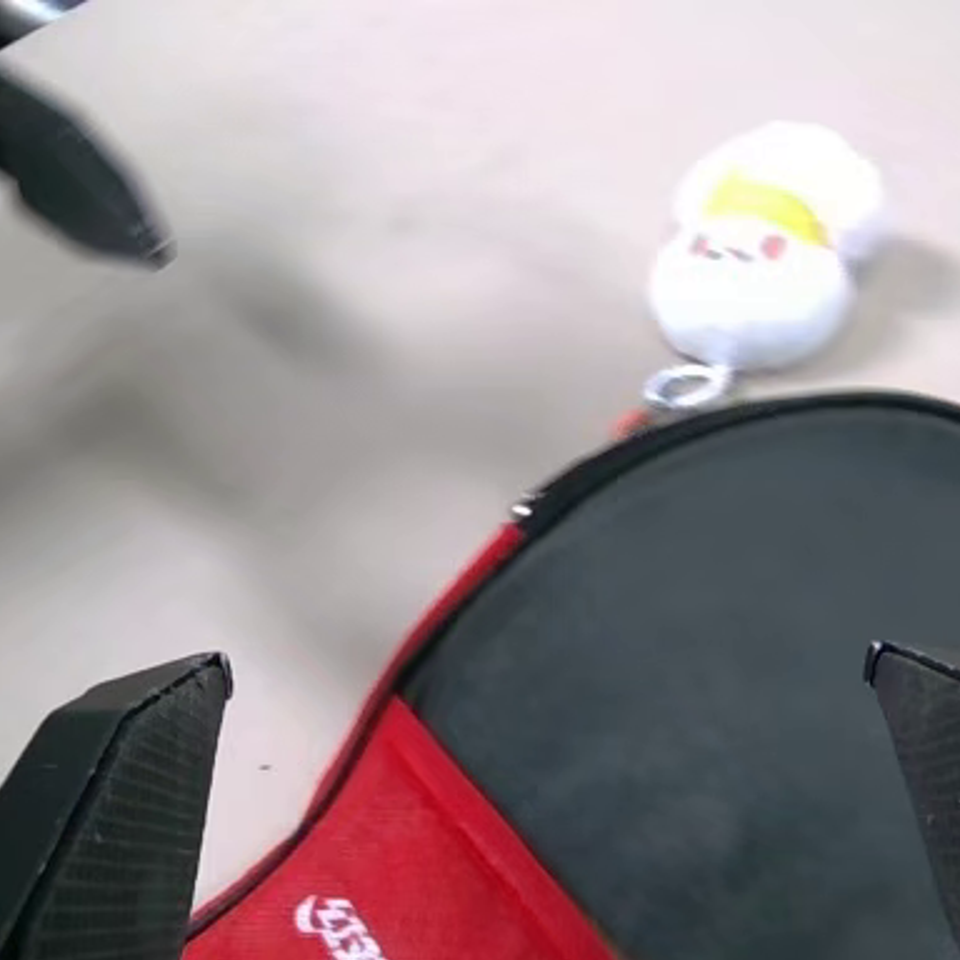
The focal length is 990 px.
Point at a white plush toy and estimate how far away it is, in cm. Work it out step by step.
Position in the image: (776, 213)
Edge pixels: (675, 214), (852, 291)
Apparent span = √((852 − 675)² + (291 − 214)²) = 193 px
Actual span ≈ 5.6 cm
Distance = focal length × actual span / apparent span = 990 × 5.6 / 193 = 28.7 cm
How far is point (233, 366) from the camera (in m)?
0.330
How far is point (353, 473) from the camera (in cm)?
29.1
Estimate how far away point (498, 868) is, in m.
0.203
